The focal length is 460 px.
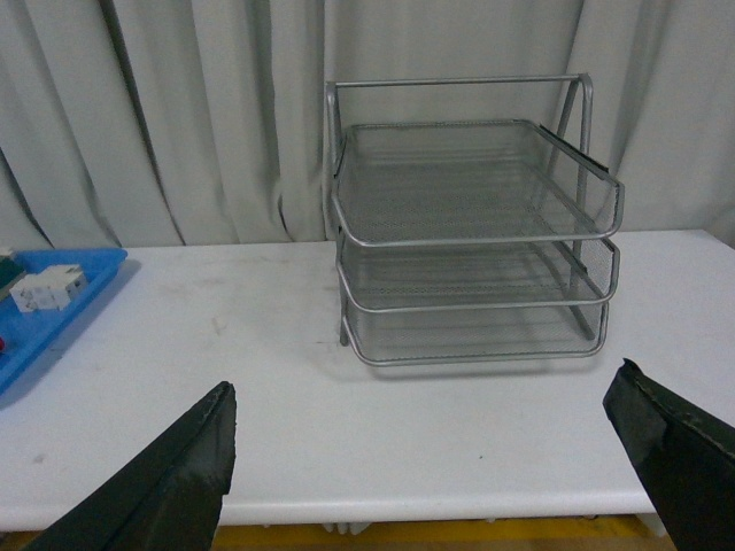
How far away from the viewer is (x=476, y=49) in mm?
613

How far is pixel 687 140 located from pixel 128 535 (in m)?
0.817

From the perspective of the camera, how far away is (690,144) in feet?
2.183

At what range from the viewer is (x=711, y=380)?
470 millimetres

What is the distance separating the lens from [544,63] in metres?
0.619

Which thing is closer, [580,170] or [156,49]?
[580,170]

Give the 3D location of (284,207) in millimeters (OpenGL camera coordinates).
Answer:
(-131, 116, -718)

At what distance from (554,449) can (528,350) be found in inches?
5.39

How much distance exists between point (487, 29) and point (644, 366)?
0.461m

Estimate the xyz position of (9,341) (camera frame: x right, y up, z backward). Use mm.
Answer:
(-445, -75, -562)

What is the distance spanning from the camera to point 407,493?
372mm

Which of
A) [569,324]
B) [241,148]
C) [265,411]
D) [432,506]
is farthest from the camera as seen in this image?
[241,148]

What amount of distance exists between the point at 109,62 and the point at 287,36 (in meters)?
0.239

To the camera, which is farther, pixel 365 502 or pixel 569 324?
pixel 569 324

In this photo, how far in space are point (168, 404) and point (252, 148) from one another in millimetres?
371

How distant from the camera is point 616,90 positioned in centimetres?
62.9

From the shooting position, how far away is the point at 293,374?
0.497 meters

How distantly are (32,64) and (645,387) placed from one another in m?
0.771

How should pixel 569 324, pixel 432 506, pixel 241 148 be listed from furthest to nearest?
pixel 241 148
pixel 569 324
pixel 432 506

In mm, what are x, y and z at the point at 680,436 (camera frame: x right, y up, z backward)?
(55, -27, -80)

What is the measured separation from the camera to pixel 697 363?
49.2cm

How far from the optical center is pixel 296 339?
0.550 m

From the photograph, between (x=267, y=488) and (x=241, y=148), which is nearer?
(x=267, y=488)
